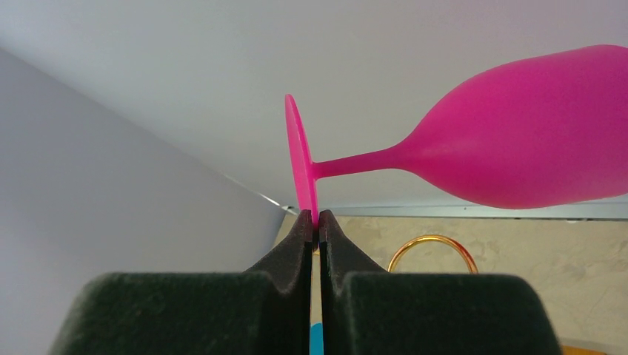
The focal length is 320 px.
**Estimate the distance from the camera to the surface at 577,106. Measure in m. Digits only.**
0.115

**Find the depth of the surface at 349,78. Measure in m. Digits only.**
0.371

**Tell me the distance from the viewpoint to the surface at 489,282. Measure in m. Digits only.**
0.034

**What's the z-distance of the surface at 412,177 from the camera? Measure in m. Digits only.**
0.540

**Ranking the surface at 284,34 and the surface at 365,142 by distance from the camera, which comes out farther?**
surface at 365,142

